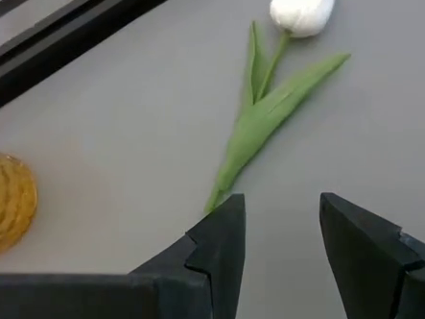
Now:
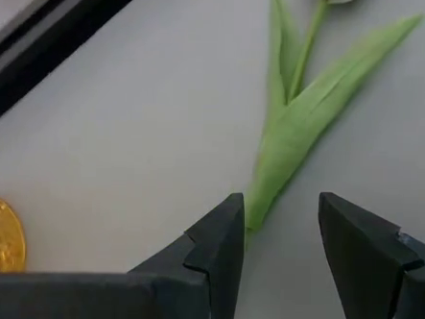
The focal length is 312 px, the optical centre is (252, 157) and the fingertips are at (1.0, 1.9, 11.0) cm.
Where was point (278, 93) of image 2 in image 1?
[249, 95]
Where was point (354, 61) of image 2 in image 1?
[304, 79]
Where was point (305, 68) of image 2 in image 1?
[270, 80]
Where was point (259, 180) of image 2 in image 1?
[230, 156]
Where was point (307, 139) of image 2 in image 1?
[266, 129]
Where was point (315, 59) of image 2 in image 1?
[277, 73]
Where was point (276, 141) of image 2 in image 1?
[245, 129]
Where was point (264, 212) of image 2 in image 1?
[230, 181]
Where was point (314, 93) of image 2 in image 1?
[273, 98]
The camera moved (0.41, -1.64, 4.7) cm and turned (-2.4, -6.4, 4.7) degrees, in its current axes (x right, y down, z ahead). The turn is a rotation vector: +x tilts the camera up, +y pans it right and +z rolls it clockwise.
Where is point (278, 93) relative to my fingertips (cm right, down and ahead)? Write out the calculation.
Same point in image 1: (249, 95)
Lens distortion: small
Corrected for the turn = (249, 95) rotated by (2.4, 6.4, -4.7) degrees = (278, 80)
Parallax in y = 80 - 93 = -13 px
Pixels from centre = 80 - 157 = -77 px
Depth = (focal length * move down - pixels from centre * move ahead) / parallax = (312 * (-1.64) - (-77) * 4.7) / (-13) = (-511.68 - (-361.9)) / (-13) = -149.78 / (-13) = 11.5 cm
Right of the camera = (x - centre x) * depth / focal length = (278 - 252) * 11.5 / 312 = 1.0 cm
Down from the camera = (y - centre y) * depth / focal length = (93 - 157) * 11.5 / 312 = -2.4 cm
Offset = (right, down, depth) - fingertips = (1.0, -2.4, 11.5) - (1.0, 1.9, 11.0) = (0.0, -4.3, 0.5) cm
Would the fingertips close on that exact spot? no
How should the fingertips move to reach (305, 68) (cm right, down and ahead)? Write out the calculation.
Same point in image 1: (270, 80)
Lens distortion: small
Corrected for the turn = (270, 80) rotated by (2.4, 6.4, -4.7) degrees = (299, 62)
Parallax in x = 299 - 305 = -6 px, too small to triangulate
Depth by eye: about 12.6 cm
Right of the camera = (x - centre x) * depth / focal length = (305 - 252) * 12.6 / 312 = 2.1 cm
Down from the camera = (y - centre y) * depth / focal length = (68 - 157) * 12.6 / 312 = -3.6 cm
Offset = (right, down, depth) - fingertips = (2.1, -3.6, 12.6) - (1.0, 1.9, 11.0) = (1.1, -5.5, 1.6) cm
Would the fingertips close on that exact spot? no
